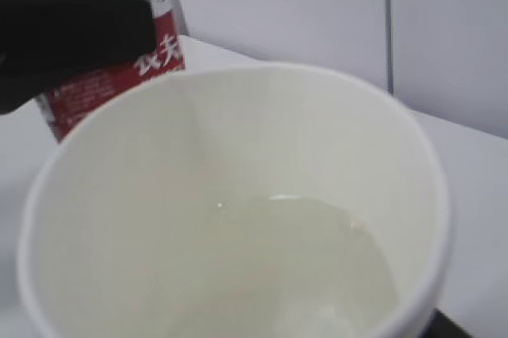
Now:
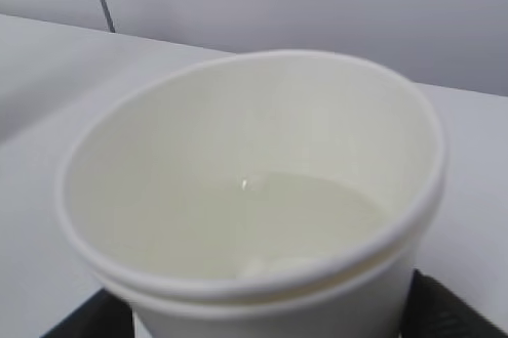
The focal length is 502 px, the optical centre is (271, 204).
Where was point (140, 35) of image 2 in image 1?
[415, 106]
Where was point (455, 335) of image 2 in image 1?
on the gripper
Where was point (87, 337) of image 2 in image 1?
on the gripper
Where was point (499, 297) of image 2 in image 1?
out of view
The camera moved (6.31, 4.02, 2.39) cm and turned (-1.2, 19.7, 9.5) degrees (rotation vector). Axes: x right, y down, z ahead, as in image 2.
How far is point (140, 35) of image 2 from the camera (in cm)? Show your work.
In image 1: (415, 106)
Lens distortion: small
Without the rotation = (415, 106) rotated by (1.2, -19.7, -9.5) degrees = (221, 91)
Shift in x = 221 - 140 = 81 px
Pixels from centre = 221 - 271 = -50 px
Depth = (focal length * move right - pixels from centre * move ahead) / shift = (502 * 6.31 - (-50) * 2.39) / 81 = (3167.62 - (-119.5)) / 81 = 3287.12 / 81 = 40.6 cm
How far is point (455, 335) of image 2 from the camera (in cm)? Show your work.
In image 1: it moves with the camera, so can't triangulate
Depth ≈ 9.4 cm
